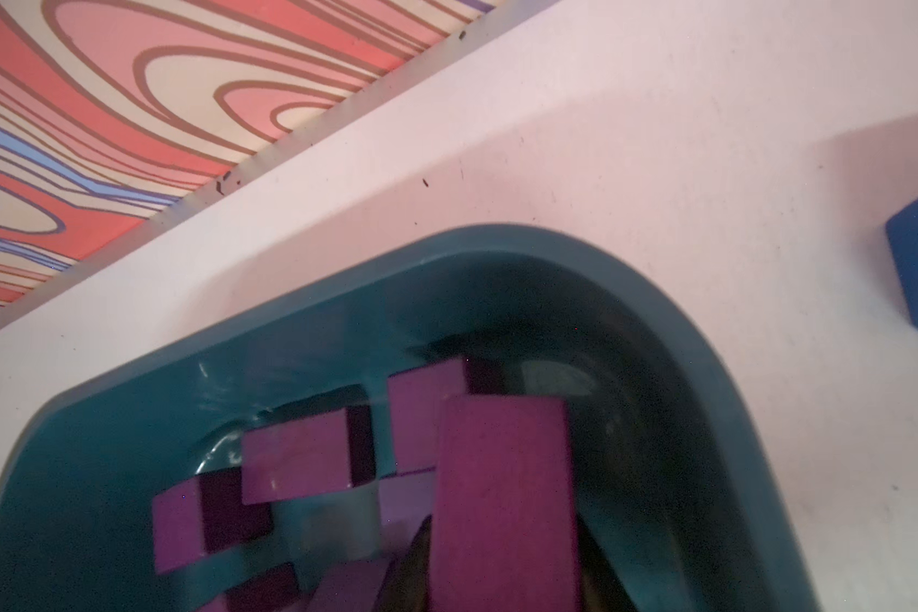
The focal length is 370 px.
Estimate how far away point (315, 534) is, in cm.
16.0
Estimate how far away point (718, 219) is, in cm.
12.1
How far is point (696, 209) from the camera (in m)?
0.124
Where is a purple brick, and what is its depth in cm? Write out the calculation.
Position in the image: (204, 521)
Edges: (189, 479), (217, 551)
Size in the image = sqrt((217 - 189)^2 + (551 - 479)^2) = 77 px
Physical size ≈ 3.0 cm
Distance from the camera = focal length * physical size / size in the image = 370 * 3.0 / 77 = 14.4 cm
